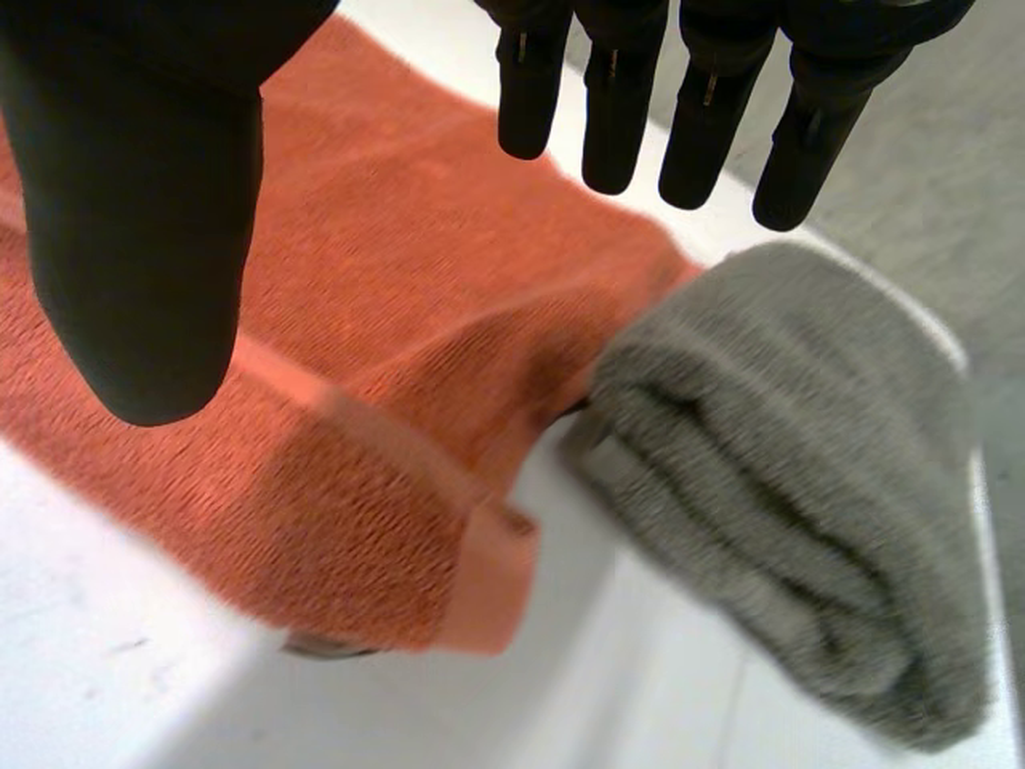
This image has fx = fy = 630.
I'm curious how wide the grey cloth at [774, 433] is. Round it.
6 inches

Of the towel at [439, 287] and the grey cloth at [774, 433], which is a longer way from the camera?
The towel

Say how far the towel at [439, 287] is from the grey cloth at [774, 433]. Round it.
7 inches

